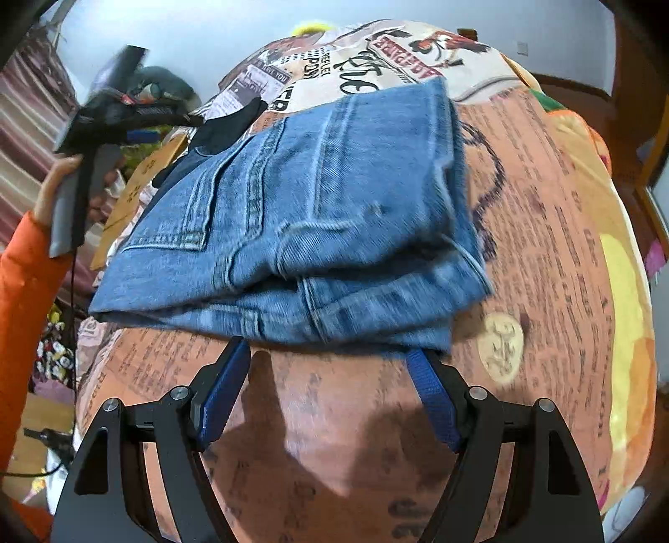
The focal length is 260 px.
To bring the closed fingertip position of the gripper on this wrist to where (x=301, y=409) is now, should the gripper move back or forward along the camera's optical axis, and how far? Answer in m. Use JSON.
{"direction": "back", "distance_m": 0.023}

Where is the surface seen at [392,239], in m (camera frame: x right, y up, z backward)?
(0.024, 0.014, -0.092)

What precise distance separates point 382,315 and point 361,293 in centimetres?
1.2

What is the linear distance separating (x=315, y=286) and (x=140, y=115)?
23.5 cm

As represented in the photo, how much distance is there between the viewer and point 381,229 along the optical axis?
0.305ft

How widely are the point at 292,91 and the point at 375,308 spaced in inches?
15.78

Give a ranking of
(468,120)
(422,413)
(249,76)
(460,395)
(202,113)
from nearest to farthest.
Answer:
(460,395)
(422,413)
(468,120)
(249,76)
(202,113)

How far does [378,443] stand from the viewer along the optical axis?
9.2cm

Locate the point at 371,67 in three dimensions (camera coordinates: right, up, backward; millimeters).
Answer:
(71, 337, -308)

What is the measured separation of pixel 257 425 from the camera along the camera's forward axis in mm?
103

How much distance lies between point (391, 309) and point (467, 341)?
5.5cm

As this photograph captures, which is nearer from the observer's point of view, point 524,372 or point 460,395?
point 460,395

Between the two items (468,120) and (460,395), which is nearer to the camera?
(460,395)

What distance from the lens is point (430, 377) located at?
0.277 ft

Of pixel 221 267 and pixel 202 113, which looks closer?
pixel 221 267

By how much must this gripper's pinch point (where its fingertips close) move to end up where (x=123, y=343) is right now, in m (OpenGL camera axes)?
(-0.156, -0.014, -0.016)

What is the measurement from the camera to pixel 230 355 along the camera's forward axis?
9.4 cm

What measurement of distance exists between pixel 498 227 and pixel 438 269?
0.331 feet

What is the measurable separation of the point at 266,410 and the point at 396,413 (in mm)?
60

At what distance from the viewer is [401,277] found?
0.100 metres

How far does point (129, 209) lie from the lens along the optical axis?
24.05 inches

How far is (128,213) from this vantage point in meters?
0.603

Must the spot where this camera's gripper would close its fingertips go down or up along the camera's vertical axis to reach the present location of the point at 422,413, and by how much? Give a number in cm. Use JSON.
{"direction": "down", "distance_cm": 2.4}

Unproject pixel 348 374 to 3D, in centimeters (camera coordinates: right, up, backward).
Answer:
(1.0, -4.5, -11.4)

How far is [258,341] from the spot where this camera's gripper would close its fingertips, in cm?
3.8

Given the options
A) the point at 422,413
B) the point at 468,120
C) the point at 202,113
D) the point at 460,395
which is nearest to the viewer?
the point at 460,395

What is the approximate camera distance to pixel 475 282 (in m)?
0.092
